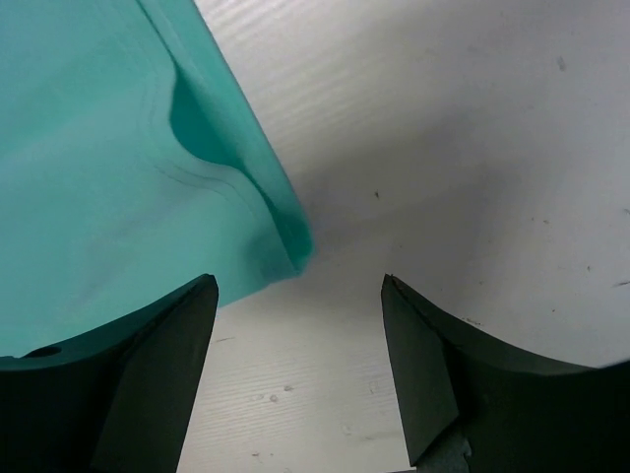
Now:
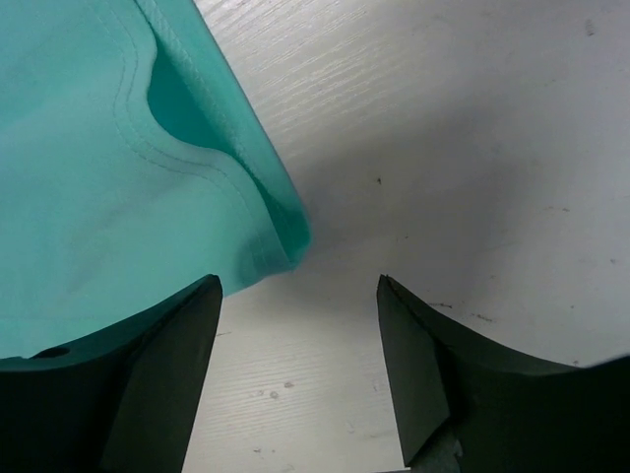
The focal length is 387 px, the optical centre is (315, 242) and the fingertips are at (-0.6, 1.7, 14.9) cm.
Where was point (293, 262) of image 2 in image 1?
[297, 269]
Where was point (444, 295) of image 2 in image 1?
[439, 299]
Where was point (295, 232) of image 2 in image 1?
[300, 241]
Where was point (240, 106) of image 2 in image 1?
[250, 126]
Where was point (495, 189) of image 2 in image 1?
[483, 199]
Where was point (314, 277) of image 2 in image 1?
[317, 283]
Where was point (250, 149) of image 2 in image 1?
[258, 165]
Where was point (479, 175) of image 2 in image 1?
[469, 185]
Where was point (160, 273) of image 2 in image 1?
[170, 280]
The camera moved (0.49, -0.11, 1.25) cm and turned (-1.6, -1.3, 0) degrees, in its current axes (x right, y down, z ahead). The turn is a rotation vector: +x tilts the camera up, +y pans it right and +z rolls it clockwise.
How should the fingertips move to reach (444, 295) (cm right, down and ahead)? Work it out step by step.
Match in image 1: (439, 299)
Lens distortion: small
Without the rotation = (439, 299) rotated by (1.6, 1.3, 0) degrees = (448, 288)
Disparity in y = 288 - 295 = -7 px, too small to triangulate
Estimated depth ≈ 17.1 cm
Right of the camera = (x - centre x) · depth / focal length = (444 - 315) · 17.1 / 387 = 5.7 cm
Down from the camera = (y - centre y) · depth / focal length = (295 - 242) · 17.1 / 387 = 2.3 cm
Offset = (right, down, depth) - fingertips = (5.7, 2.3, 17.1) - (-0.6, 1.7, 14.9) = (6.3, 0.6, 2.2) cm
Would closing now pinch that exact spot? no
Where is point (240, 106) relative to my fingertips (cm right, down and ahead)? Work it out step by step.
Match in image 1: (250, 126)
Lens distortion: small
Without the rotation = (250, 126) rotated by (1.6, 1.3, 0) degrees = (258, 115)
Disparity in x = 258 - 240 = 18 px
Pixels from centre = 258 - 315 = -57 px
Depth = (focal length · move right - pixels from centre · move ahead) / disparity = (387 · 0.49 - (-57) · 1.25) / 18 = (189.63 - (-71.25)) / 18 = 260.88 / 18 = 14.5 cm
Right of the camera = (x - centre x) · depth / focal length = (240 - 315) · 14.5 / 387 = -2.8 cm
Down from the camera = (y - centre y) · depth / focal length = (106 - 242) · 14.5 / 387 = -5.1 cm
Offset = (right, down, depth) - fingertips = (-2.8, -5.1, 14.5) - (-0.6, 1.7, 14.9) = (-2.2, -6.8, -0.4) cm
Would closing now pinch that exact spot? no
